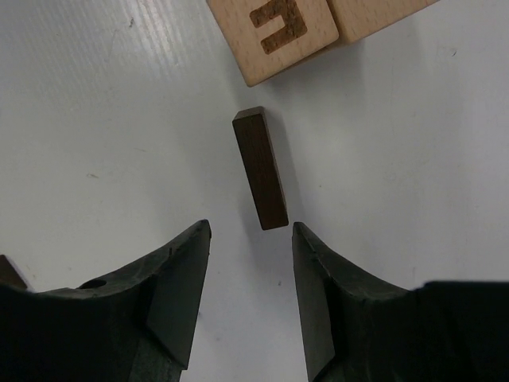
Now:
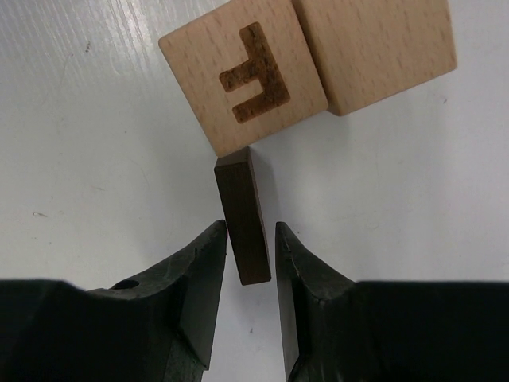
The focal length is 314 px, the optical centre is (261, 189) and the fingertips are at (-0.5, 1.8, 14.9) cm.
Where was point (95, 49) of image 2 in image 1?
[138, 24]
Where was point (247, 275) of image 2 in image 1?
[267, 220]
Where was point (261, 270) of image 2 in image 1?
[280, 214]
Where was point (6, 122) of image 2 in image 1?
[65, 94]
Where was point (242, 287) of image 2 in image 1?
[263, 232]
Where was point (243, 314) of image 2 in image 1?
[270, 266]
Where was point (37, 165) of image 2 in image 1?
[90, 131]
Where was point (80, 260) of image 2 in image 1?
[125, 218]
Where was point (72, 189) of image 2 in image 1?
[119, 151]
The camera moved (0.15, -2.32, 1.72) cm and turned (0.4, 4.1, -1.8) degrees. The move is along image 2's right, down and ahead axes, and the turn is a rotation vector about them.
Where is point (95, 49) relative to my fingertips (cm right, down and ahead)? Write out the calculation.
Match in image 1: (138, 24)
Lens distortion: small
Corrected for the turn = (138, 24) rotated by (-0.4, -4.1, 1.8) degrees = (117, 18)
Disparity in y = 18 - 49 = -31 px
Pixels from centre = 18 - 189 = -171 px
Depth = (focal length · move down - pixels from centre · move ahead) / disparity = (314 · (-2.32) - (-171) · 1.72) / (-31) = (-728.48 - (-294.12)) / (-31) = -434.36 / (-31) = 14.0 cm
Right of the camera = (x - centre x) · depth / focal length = (95 - 261) · 14.0 / 314 = -7.4 cm
Down from the camera = (y - centre y) · depth / focal length = (49 - 189) · 14.0 / 314 = -6.2 cm
Offset = (right, down, depth) - fingertips = (-7.4, -6.2, 14.0) - (-0.5, 1.8, 14.9) = (-6.9, -8.0, -0.9) cm
Between the fingers? no
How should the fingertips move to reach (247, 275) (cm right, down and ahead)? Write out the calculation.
Match in image 1: (267, 220)
Lens distortion: small
Corrected for the turn = (267, 220) rotated by (-0.4, -4.1, 1.8) degrees = (244, 222)
Disparity in y = 222 - 275 = -53 px
Pixels from centre = 222 - 189 = 33 px
Depth = (focal length · move down - pixels from centre · move ahead) / disparity = (314 · (-2.32) - 33 · 1.72) / (-53) = (-728.48 - 56.76) / (-53) = -785.24 / (-53) = 14.8 cm
Right of the camera = (x - centre x) · depth / focal length = (247 - 261) · 14.8 / 314 = -0.7 cm
Down from the camera = (y - centre y) · depth / focal length = (275 - 189) · 14.8 / 314 = 4.1 cm
Offset = (right, down, depth) - fingertips = (-0.7, 4.1, 14.8) - (-0.5, 1.8, 14.9) = (-0.2, 2.3, -0.1) cm
Between the fingers? maybe
